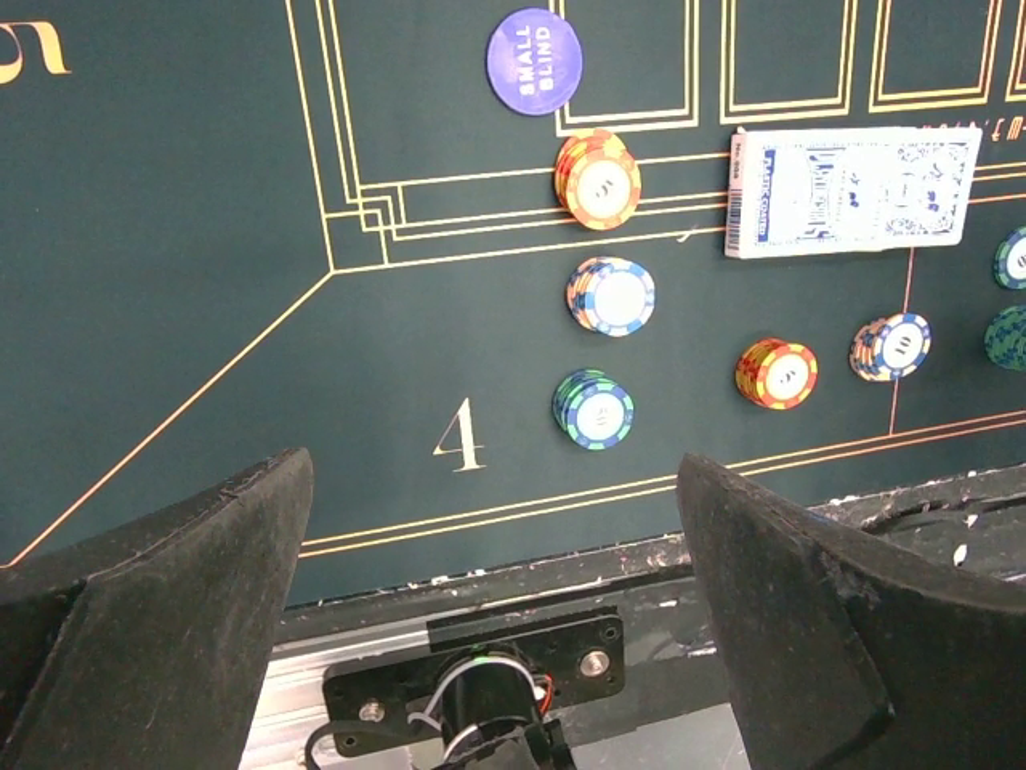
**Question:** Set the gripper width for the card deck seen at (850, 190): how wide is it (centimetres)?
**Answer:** 6.7 centimetres or so.

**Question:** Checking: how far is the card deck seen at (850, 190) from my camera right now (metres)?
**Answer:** Estimated at 0.343 metres.

